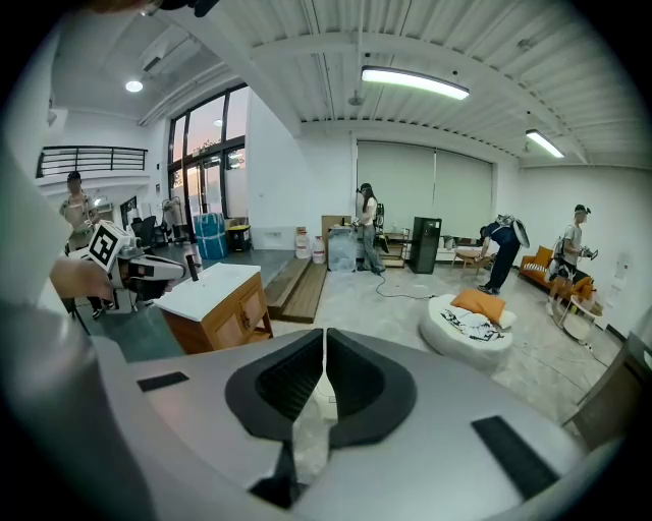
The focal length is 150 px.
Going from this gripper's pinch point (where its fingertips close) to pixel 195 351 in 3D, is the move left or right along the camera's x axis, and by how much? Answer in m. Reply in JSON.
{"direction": "left", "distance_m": 0.750}

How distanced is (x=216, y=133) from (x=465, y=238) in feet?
23.471

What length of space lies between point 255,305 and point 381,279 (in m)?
2.093

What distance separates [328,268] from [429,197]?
2.668 metres

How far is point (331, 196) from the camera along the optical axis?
299.3 cm

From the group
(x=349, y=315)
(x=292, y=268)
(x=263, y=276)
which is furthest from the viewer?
(x=292, y=268)

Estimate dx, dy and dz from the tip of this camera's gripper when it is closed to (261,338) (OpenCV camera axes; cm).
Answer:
(-55.7, 65.9, 106.9)

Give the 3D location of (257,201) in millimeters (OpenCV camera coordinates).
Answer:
(-1562, -1208, 3183)

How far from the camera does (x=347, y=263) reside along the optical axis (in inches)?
109.65

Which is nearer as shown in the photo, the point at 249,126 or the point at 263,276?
the point at 263,276

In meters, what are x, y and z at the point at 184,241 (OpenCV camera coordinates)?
(-4.705, -0.467, 4.030)

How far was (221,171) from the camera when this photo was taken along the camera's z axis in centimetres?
335.0

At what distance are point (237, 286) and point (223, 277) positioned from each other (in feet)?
0.615

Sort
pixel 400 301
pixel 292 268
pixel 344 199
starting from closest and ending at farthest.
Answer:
pixel 400 301 → pixel 292 268 → pixel 344 199

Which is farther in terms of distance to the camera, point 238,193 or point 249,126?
point 238,193

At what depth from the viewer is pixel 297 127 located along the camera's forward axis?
244.0 cm

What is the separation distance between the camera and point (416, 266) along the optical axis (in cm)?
271.4

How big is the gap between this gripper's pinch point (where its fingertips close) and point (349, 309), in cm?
180.6

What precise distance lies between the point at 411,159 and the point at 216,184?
4907 millimetres

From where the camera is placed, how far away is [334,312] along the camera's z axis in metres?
1.735

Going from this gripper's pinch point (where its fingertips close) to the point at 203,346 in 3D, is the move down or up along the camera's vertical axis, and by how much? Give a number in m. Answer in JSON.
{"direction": "down", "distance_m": 0.414}

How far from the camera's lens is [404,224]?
3.113m

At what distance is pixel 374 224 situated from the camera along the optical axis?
8.746ft

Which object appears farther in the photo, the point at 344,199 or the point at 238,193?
the point at 238,193

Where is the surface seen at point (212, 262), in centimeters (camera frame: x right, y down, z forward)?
(-222.2, 12.2, 259.2)

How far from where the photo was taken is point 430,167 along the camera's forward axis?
2.704 meters

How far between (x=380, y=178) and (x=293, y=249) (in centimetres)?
237.6
